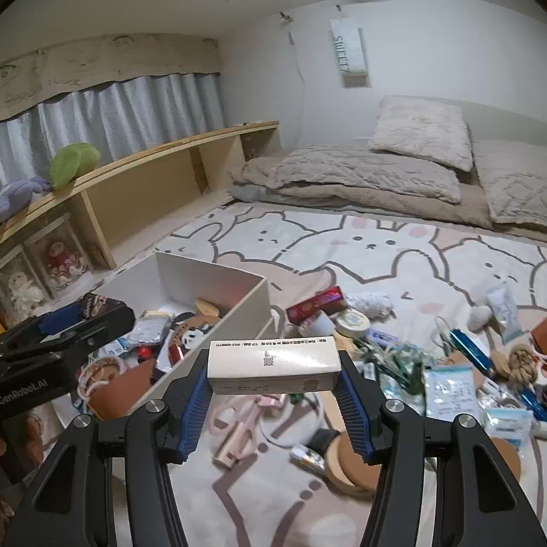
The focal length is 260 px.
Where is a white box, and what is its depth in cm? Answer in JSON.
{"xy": [292, 365], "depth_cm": 10.1}
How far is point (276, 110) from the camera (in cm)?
112.5
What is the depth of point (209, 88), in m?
1.08
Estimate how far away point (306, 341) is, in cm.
10.9
